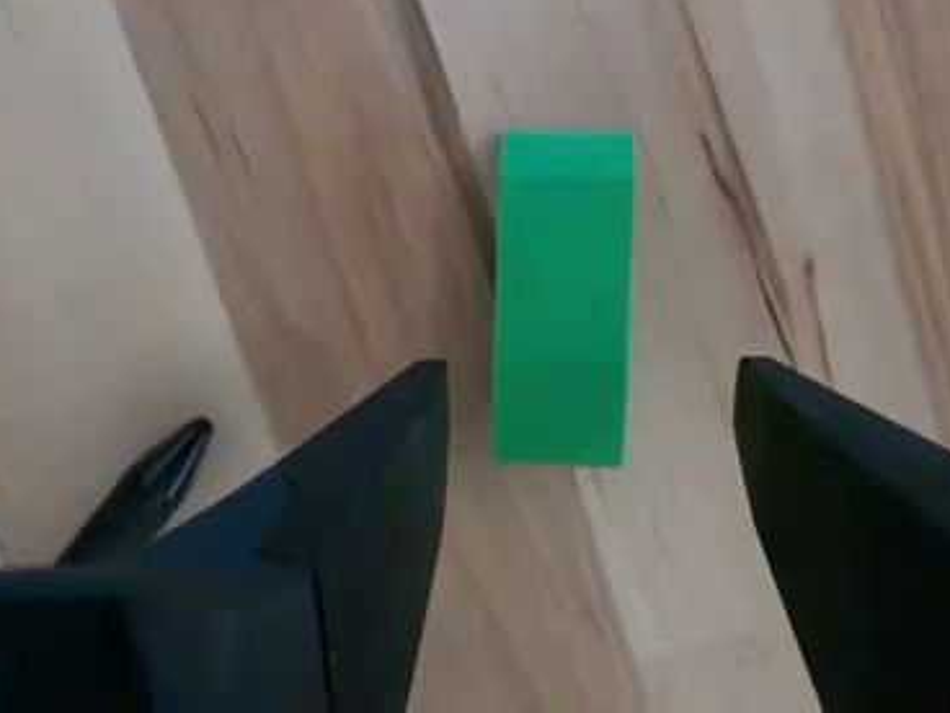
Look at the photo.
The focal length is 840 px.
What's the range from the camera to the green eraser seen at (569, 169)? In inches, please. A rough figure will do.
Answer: 5 in
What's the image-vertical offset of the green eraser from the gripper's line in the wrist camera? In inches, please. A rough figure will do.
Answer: up by 1 in
